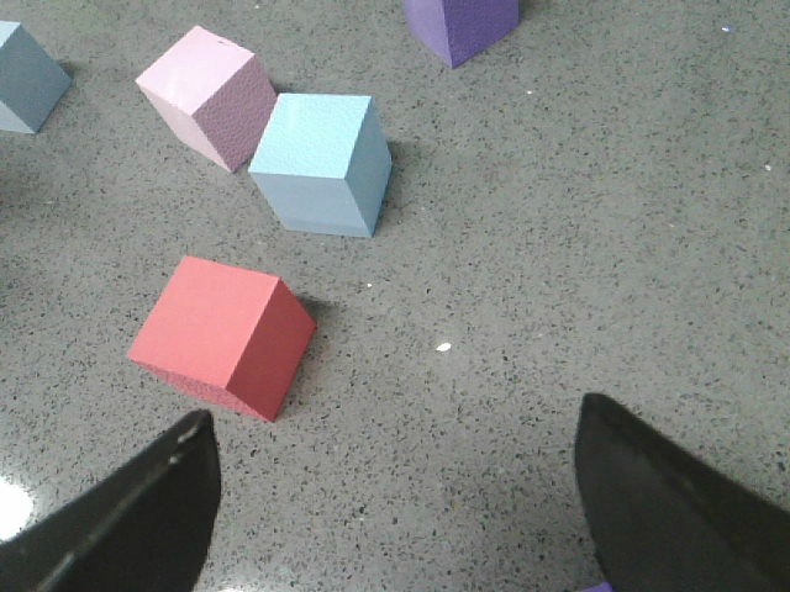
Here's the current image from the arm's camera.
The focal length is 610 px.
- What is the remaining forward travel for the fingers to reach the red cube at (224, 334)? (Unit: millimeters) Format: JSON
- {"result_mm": 173}
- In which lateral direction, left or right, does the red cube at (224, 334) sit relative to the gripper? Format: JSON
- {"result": "left"}
